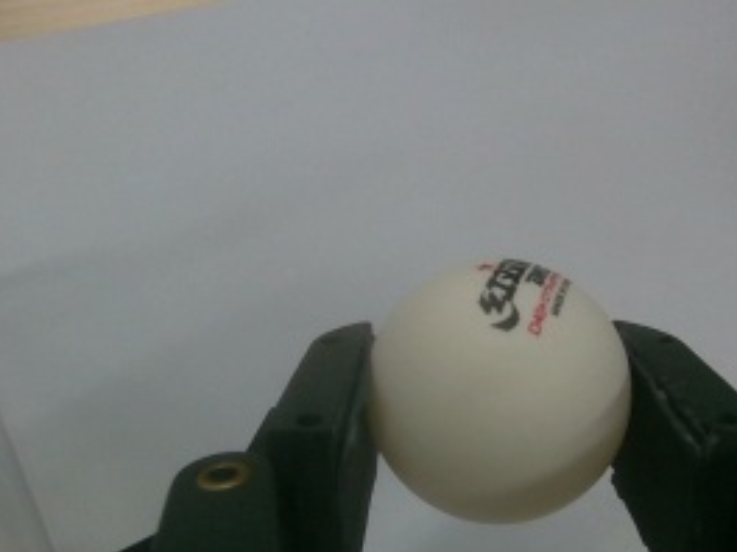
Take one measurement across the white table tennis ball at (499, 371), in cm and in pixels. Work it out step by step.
Real size ≈ 3.2 cm
Endpoints: (499, 263), (499, 519)
Apparent size = 519 - 263 = 256 px
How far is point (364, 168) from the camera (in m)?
0.257
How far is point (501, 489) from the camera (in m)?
0.072
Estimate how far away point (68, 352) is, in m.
0.189
